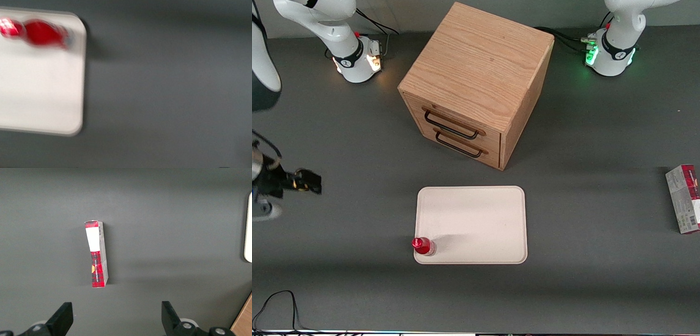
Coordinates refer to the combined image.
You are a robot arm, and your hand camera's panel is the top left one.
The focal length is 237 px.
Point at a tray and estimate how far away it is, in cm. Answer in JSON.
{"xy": [18, 92], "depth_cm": 52.9}
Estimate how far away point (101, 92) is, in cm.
53.2
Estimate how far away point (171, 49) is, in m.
0.52
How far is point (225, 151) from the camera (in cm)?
55.3
